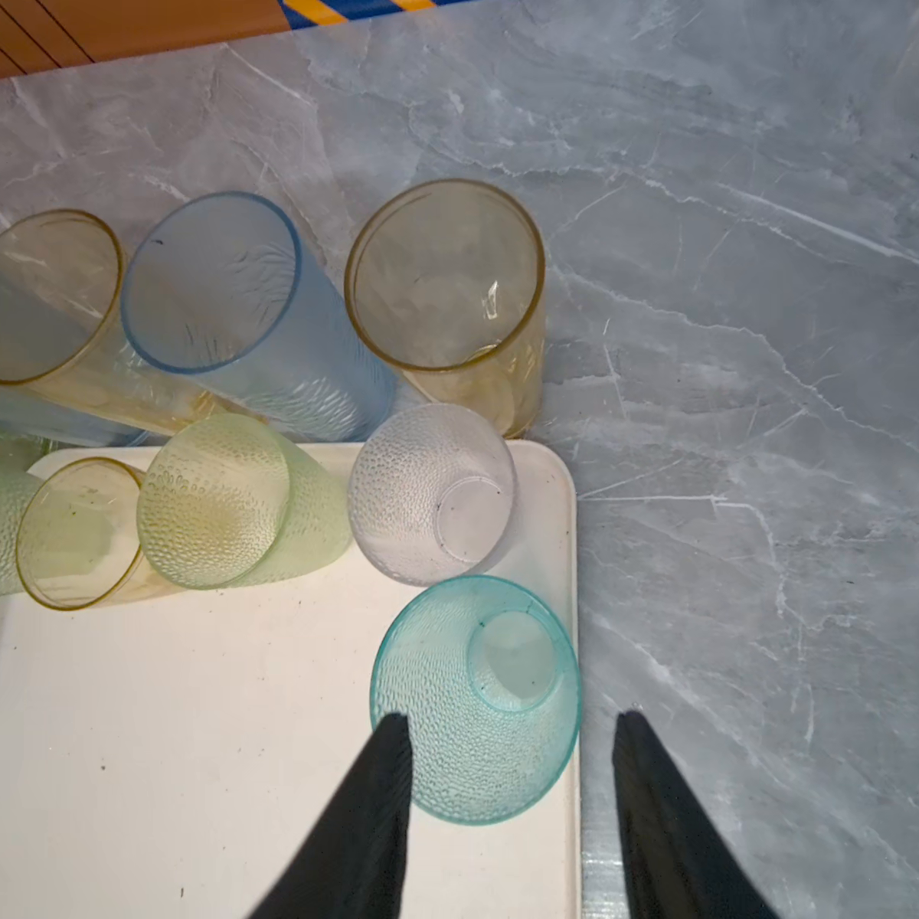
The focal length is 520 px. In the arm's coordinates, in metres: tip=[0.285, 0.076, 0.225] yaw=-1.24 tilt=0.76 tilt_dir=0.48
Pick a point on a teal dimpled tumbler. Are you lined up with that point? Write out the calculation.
Teal dimpled tumbler: pixel (474, 662)
Spot straight below the gripper: (566, 646)
Offset right in the picture ≈ -0.031 m
Offset up in the picture ≈ 0.001 m
Picture right, in the arm's axes = (cos(yaw), sin(yaw)) = (cos(-1.24), sin(-1.24)) = (0.325, -0.946)
Picture up, in the arm's axes = (-sin(yaw), cos(yaw)) = (0.946, 0.325)
Move = offset right × picture right + offset up × picture up = -0.031 × (0.325, -0.946) + 0.001 × (0.946, 0.325) = (-0.009, 0.030) m
Target = tip + move = (0.285, 0.076) + (-0.009, 0.030) = (0.276, 0.106) m
Length of the move = √((-0.009)² + 0.030²) = 0.031 m
Lined up (within 0.02 m)? 0.031 ≥ 0.02, so no
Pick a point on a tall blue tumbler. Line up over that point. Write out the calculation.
Tall blue tumbler: pixel (270, 352)
Spot straight below the gripper: (566, 646)
Offset right in the picture ≈ -0.115 m
Offset up in the picture ≈ 0.118 m
Picture right, in the arm's axes = (cos(yaw), sin(yaw)) = (cos(-1.24), sin(-1.24)) = (0.325, -0.946)
Picture up, in the arm's axes = (-sin(yaw), cos(yaw)) = (0.946, 0.325)
Move = offset right × picture right + offset up × picture up = -0.115 × (0.325, -0.946) + 0.118 × (0.946, 0.325) = (0.074, 0.147) m
Target = tip + move = (0.285, 0.076) + (0.074, 0.147) = (0.359, 0.223) m
Length of the move = √(0.074² + 0.147²) = 0.165 m
Lined up before moving (within 0.02 m)? 0.165 ≥ 0.02, so no
